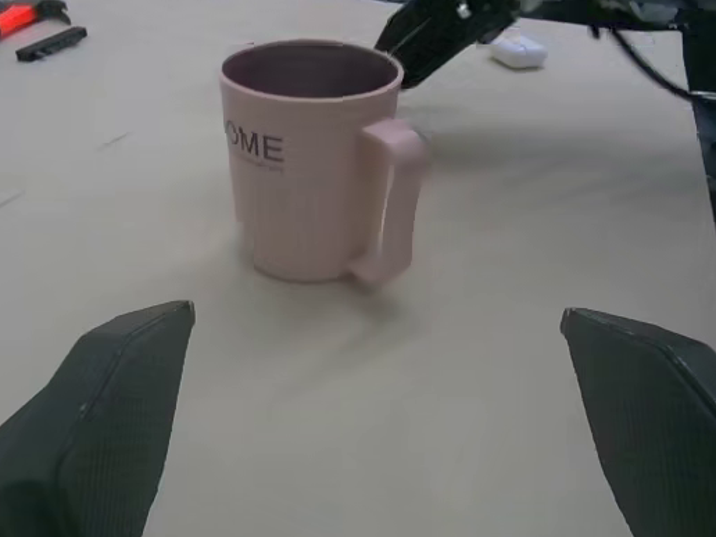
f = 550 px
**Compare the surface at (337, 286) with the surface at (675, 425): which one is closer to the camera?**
The surface at (675, 425) is closest.

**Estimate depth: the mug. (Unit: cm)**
I'd say 22.1 centimeters.

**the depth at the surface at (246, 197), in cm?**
Looks like 24.1 centimeters.

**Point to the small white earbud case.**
(516, 49)

